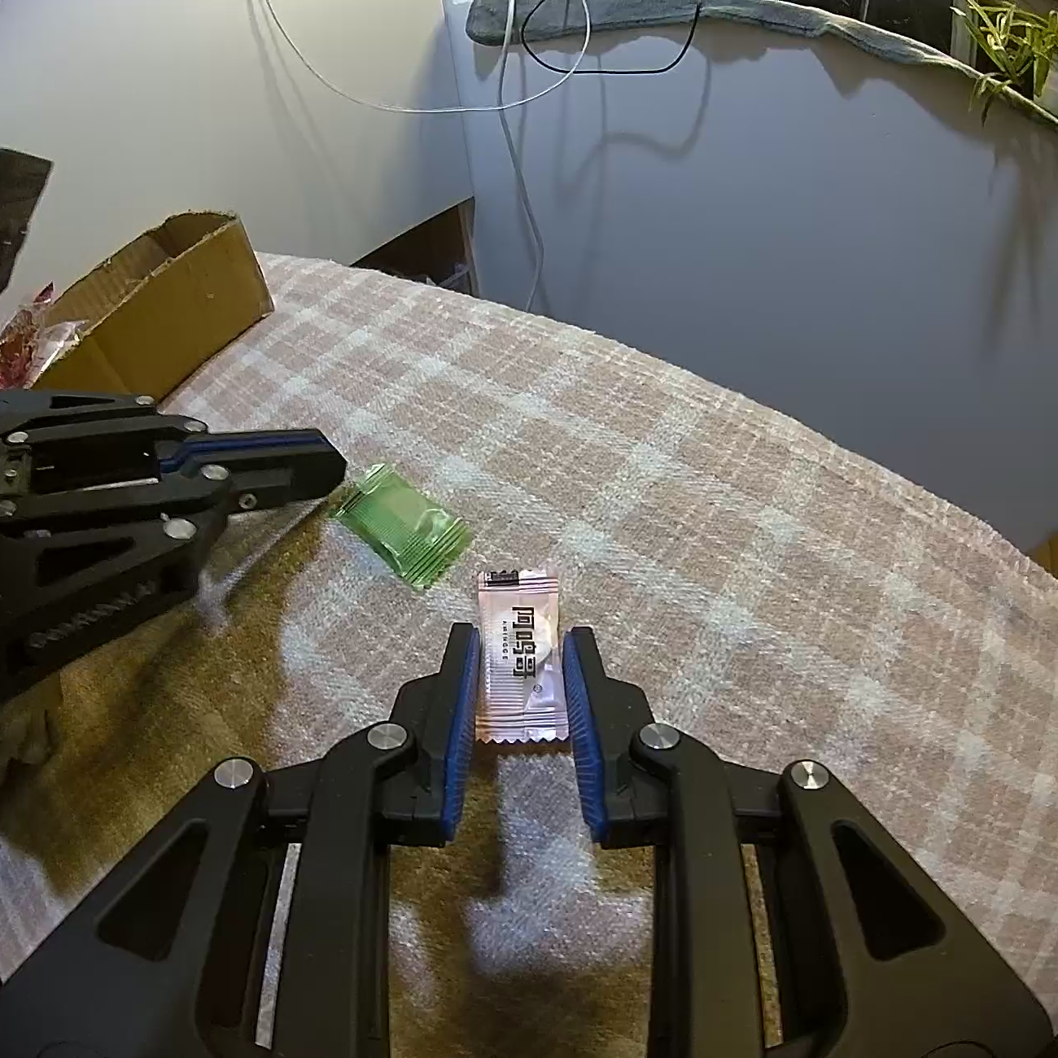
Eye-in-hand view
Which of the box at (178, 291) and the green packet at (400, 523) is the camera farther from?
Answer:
The box
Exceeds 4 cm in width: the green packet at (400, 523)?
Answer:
No
